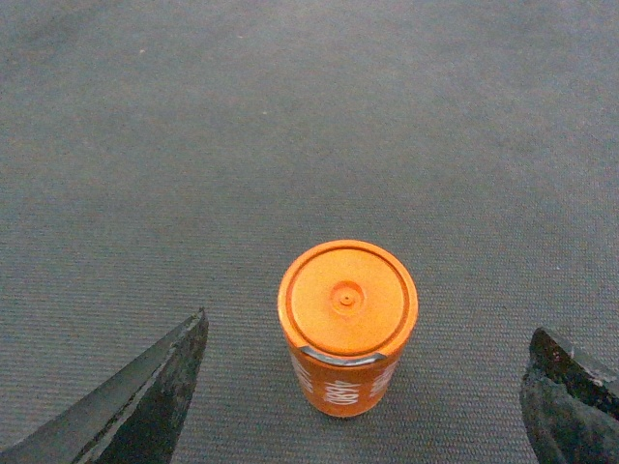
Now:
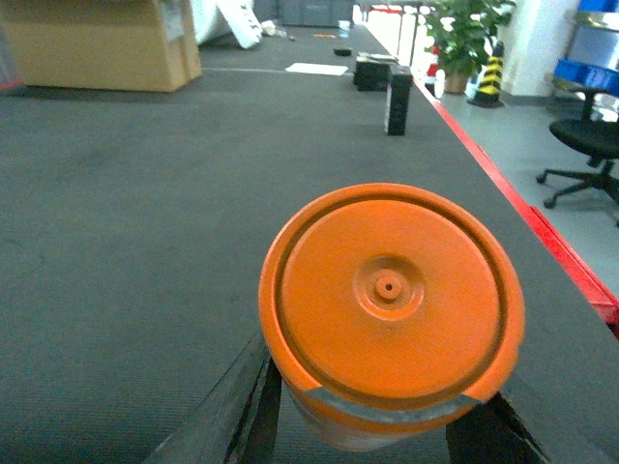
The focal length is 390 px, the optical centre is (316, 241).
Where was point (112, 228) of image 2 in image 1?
[88, 171]
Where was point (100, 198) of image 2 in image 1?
[64, 108]
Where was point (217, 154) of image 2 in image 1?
[250, 16]
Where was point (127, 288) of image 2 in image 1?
[122, 321]
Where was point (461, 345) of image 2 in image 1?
moved
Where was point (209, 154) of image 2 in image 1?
[237, 16]
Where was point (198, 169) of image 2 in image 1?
[224, 45]
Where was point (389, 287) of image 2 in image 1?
moved
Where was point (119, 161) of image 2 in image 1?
[93, 36]
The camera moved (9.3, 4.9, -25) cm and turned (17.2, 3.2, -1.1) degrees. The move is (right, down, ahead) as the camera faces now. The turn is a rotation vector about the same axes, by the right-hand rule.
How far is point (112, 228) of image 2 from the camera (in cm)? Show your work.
Same point in image 1: (88, 171)
Lens distortion: small
Without the rotation = (88, 171) rotated by (-17.2, -3.2, 1.1) degrees = (61, 284)
Shift in y = 284 - 228 = 56 px
Pixels from centre = 284 - 241 = 43 px
Depth = (focal length × move down - pixels from centre × move ahead) / shift = (390 × 4.9 - 43 × (-25)) / 56 = (1911 - (-1075)) / 56 = 2986 / 56 = 53.3 cm
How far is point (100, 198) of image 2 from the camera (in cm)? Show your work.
Same point in image 1: (64, 108)
Lens distortion: small
Without the rotation = (64, 108) rotated by (-17.2, -3.2, 1.1) degrees = (49, 223)
Shift in x = 49 - 100 = -51 px
Pixels from centre = 49 - 316 = -267 px
Depth = (focal length × move right - pixels from centre × move ahead) / shift = (390 × 9.3 - (-267) × (-25)) / (-51) = (3627 - 6675) / (-51) = -3048 / (-51) = 59.8 cm
